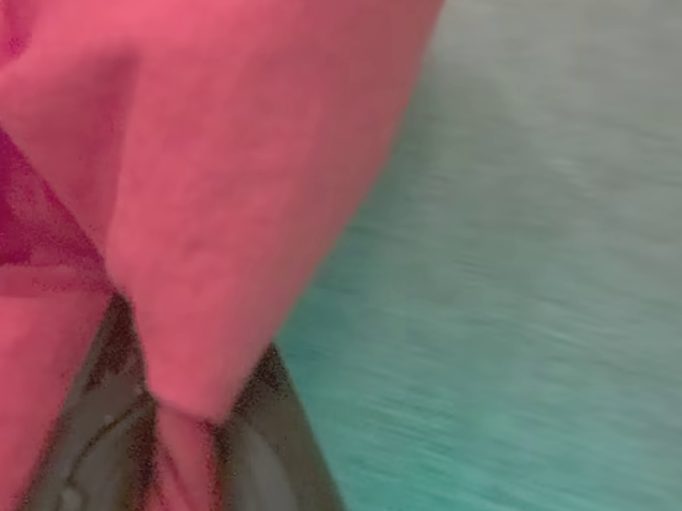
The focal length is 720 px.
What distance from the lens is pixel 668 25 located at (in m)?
0.156

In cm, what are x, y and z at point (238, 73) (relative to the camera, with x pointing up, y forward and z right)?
(1.9, 7.4, -1.1)

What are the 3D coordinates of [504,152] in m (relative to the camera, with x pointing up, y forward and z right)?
(0.018, 0.135, 0.028)

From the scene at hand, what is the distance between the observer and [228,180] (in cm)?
7.6

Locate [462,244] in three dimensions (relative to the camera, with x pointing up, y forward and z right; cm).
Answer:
(0.2, 12.5, 1.9)

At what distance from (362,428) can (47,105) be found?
6.4cm

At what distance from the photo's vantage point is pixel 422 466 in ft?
0.355

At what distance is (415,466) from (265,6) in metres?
0.068

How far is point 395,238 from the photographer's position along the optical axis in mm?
124

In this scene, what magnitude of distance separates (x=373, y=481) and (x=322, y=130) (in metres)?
0.053

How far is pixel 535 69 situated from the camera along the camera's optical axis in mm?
146

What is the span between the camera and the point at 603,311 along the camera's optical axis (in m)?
0.123

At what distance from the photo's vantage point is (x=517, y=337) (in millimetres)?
119

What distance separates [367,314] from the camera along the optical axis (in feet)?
0.385

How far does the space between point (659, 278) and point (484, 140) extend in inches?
1.38

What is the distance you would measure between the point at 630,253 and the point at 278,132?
0.074 metres

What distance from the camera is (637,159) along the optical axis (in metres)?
0.138
